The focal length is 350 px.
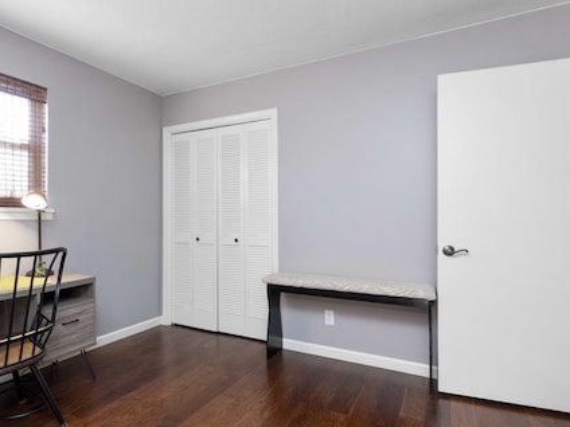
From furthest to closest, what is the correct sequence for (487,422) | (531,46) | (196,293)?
(196,293) → (531,46) → (487,422)

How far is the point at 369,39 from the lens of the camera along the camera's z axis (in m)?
2.73

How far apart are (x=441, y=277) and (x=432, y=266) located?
26 cm

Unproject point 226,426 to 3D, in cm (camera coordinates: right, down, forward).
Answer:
(-32, 116, 184)

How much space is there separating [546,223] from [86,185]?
10.6 feet

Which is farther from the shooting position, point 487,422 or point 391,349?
point 391,349

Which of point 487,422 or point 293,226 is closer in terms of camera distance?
point 487,422

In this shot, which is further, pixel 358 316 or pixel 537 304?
pixel 358 316

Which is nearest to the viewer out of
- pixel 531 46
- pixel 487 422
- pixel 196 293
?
pixel 487 422

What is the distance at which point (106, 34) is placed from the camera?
2.51m

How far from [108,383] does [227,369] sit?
83 cm

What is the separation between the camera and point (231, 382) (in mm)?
2361

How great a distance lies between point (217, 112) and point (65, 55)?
1311 mm

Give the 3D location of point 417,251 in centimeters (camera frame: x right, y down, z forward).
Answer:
(94, 29, 264)

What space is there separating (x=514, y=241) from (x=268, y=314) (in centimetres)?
185

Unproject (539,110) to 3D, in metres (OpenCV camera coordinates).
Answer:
(1.44, -0.58, 2.20)

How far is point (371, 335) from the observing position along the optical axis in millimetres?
2741

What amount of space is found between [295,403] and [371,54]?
8.36 feet

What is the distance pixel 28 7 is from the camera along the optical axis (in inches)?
84.8

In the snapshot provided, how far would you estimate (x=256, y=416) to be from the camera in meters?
1.94

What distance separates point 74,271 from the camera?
2.71 meters

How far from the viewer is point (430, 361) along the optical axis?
2.40 meters

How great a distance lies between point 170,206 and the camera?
3634mm
